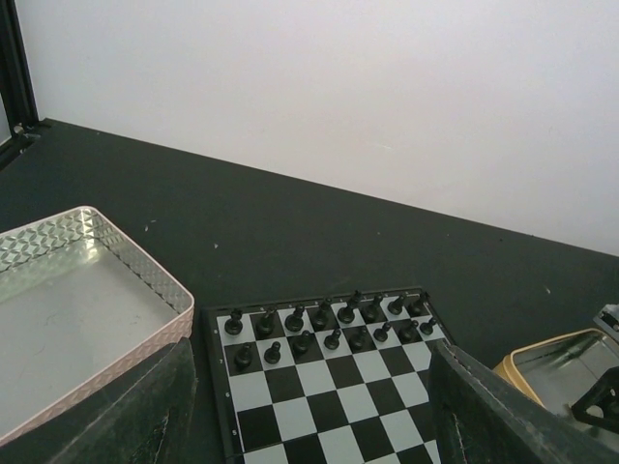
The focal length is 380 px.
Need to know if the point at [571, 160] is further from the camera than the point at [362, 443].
Yes.

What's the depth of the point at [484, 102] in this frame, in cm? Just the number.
57.0

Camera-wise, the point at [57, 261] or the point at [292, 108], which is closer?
point at [57, 261]

